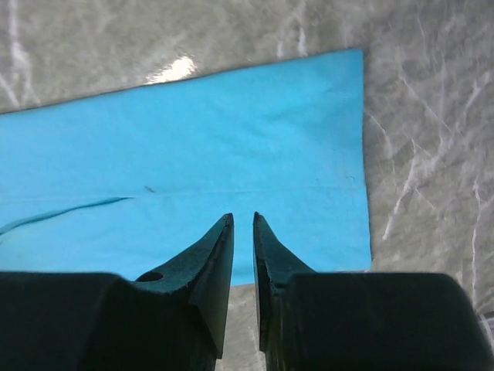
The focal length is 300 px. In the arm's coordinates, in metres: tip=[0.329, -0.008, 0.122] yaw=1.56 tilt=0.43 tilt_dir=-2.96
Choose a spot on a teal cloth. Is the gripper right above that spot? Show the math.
Teal cloth: at (116, 179)
Spot straight below the gripper: (260, 145)
Offset right in the picture ~ -0.132 m
Offset up in the picture ~ -0.034 m
Picture right, in the arm's axes = (cos(yaw), sin(yaw)) = (cos(1.56), sin(1.56)) = (0.011, 1.000)
Picture up, in the arm's axes = (-sin(yaw), cos(yaw)) = (-1.000, 0.011)
Move = offset right * picture right + offset up * picture up = -0.132 * (0.011, 1.000) + (-0.034) * (-1.000, 0.011) = (0.033, -0.132) m
Target = tip + move = (0.329, -0.008) + (0.033, -0.132) = (0.362, -0.140) m
Length of the move = sqrt(0.033**2 + (-0.132)**2) = 0.136 m
Lined up (within 0.02 m)? 0.136 >= 0.02, so no
